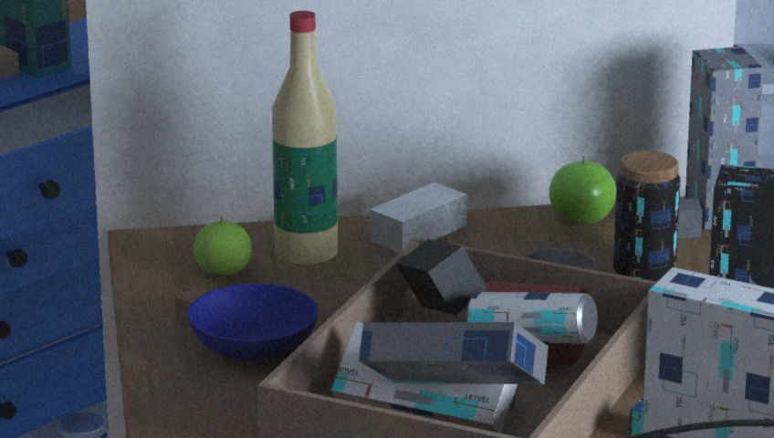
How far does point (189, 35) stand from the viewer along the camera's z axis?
3.145 m

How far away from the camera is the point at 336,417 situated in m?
2.581

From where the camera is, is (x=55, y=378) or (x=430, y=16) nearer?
(x=430, y=16)

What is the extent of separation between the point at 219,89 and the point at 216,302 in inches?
15.42

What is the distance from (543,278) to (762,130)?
4.469 feet

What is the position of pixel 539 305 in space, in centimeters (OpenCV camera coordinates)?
(16.2, 9.1, 271.2)

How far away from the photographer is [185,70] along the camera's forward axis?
3.163m

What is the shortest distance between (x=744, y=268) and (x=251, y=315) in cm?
55.5

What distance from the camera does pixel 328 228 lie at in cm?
304.4

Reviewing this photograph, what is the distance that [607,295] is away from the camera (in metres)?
2.854

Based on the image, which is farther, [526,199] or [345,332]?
[526,199]

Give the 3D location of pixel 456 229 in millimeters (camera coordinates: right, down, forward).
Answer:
(86, 13, 3139)

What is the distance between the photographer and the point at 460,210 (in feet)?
10.281

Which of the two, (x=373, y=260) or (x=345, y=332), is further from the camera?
(x=373, y=260)

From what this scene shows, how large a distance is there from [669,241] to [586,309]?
31.1cm

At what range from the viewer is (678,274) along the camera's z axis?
7.524 feet

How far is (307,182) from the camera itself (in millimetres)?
3007
